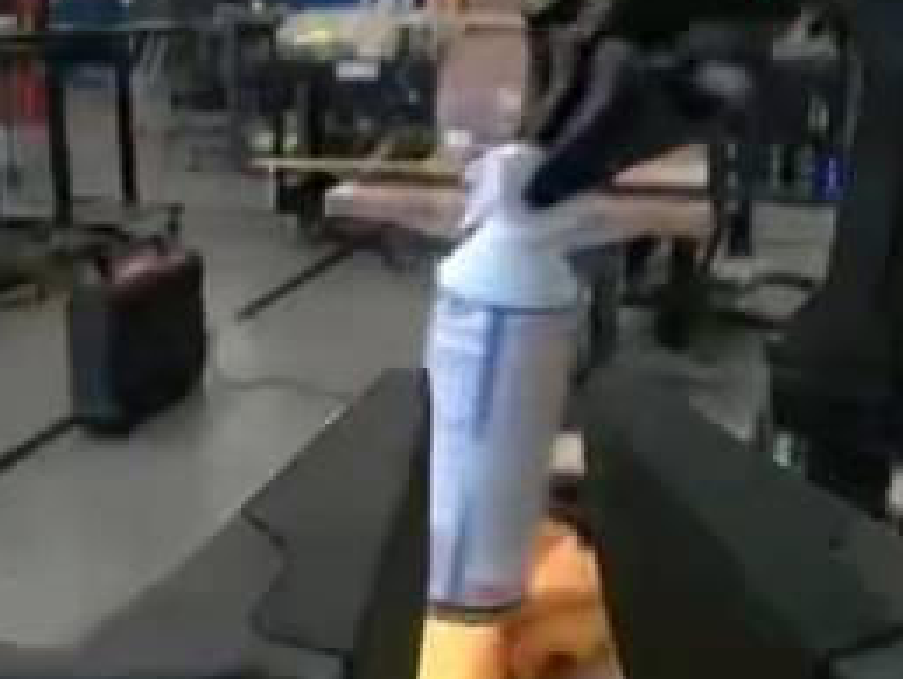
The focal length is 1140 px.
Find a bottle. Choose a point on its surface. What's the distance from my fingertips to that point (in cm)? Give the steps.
Where the fingertips would meet: pixel (522, 420), depth ≈ 11.0 cm
Bottle: pixel (505, 285), depth ≈ 47.8 cm
Forward = object depth - fingertip depth = 47.8 - 11.0 = 36.8 cm
Right of the fingertips ≈ 2.7 cm
Down from the fingertips ≈ 0.7 cm
Distance = √(forward² + right² + down²) = √(36.8² + 2.7² + 0.7²) = 36.9 cm
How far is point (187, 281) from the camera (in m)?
3.211
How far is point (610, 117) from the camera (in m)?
0.487
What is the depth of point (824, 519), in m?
0.074
